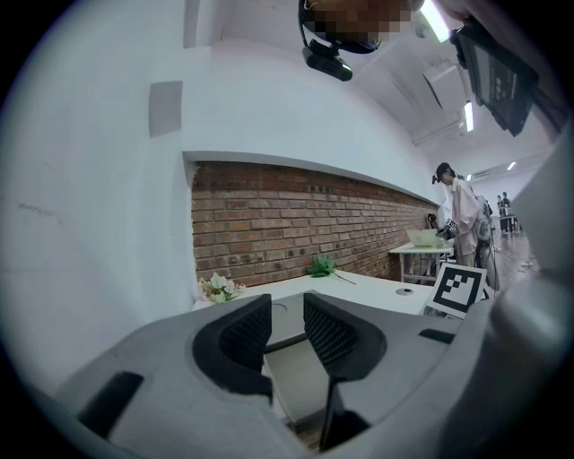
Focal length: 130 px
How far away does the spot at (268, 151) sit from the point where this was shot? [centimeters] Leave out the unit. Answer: 62.5
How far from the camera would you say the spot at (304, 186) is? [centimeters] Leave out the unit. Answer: 86.9
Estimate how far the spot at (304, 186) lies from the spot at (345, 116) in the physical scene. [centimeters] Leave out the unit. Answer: 84.3
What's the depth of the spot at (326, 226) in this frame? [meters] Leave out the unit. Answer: 0.903
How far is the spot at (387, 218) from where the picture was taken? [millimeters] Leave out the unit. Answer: 1266
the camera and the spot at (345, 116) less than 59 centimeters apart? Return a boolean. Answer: False
